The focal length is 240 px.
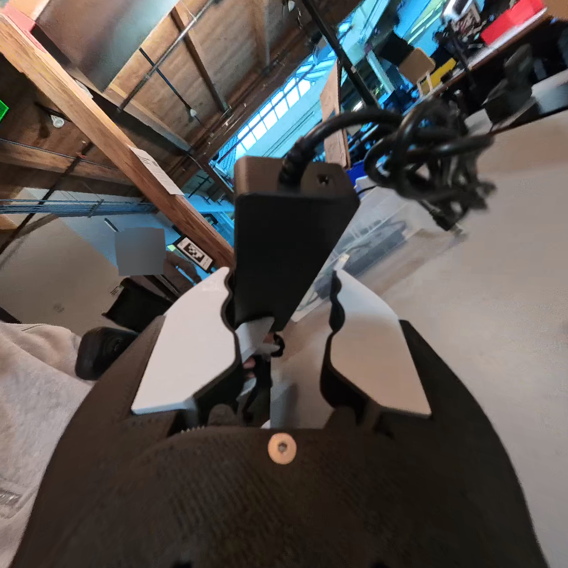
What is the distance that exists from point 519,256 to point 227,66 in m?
6.118

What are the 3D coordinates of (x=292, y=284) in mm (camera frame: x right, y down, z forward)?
(5, 0, 139)

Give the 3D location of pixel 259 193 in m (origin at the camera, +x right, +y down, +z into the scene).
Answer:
(-0.008, -0.030, 0.078)

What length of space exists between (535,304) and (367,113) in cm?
20.1

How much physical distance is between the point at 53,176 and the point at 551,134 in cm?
517.8

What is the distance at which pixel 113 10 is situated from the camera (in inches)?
64.98

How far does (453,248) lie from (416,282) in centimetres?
6.1

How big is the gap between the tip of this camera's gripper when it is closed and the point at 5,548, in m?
0.306

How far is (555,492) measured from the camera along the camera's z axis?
0.361 ft

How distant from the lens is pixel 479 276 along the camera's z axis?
23.3 cm

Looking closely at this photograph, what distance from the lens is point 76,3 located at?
5.343 ft

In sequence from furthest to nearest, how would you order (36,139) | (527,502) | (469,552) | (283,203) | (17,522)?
1. (36,139)
2. (17,522)
3. (527,502)
4. (283,203)
5. (469,552)

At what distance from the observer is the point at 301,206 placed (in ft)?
0.277

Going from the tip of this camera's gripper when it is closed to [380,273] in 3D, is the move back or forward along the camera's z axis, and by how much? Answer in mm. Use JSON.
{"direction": "forward", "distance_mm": 222}

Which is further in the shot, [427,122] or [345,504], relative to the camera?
[427,122]

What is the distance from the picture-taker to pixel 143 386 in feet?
0.217

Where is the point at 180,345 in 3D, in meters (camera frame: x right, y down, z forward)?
(-0.035, 0.020, 0.079)

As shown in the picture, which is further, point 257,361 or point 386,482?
point 257,361

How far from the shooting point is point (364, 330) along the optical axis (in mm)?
87

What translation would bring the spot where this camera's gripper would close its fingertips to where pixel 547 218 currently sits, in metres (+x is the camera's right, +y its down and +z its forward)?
(0.253, -0.056, 0.083)

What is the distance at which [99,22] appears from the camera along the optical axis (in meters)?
1.665

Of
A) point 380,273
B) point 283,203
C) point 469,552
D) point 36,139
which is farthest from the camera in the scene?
point 36,139

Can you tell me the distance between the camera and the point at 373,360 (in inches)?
2.98

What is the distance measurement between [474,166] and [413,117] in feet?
0.135

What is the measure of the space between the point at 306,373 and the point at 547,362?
0.725ft

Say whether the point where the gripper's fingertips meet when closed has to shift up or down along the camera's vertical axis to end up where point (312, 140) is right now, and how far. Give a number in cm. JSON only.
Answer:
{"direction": "up", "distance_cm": 3.9}

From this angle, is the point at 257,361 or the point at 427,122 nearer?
the point at 427,122
